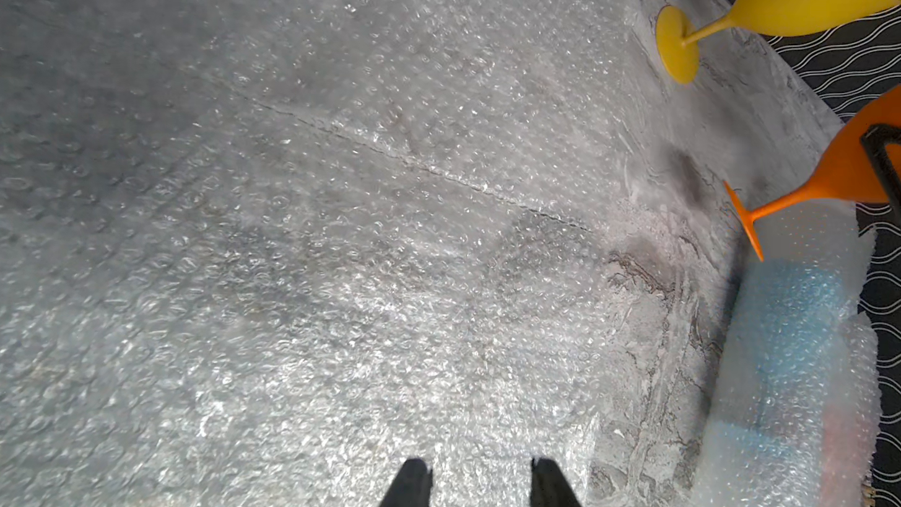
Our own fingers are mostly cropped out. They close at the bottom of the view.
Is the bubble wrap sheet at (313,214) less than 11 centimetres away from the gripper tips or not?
No

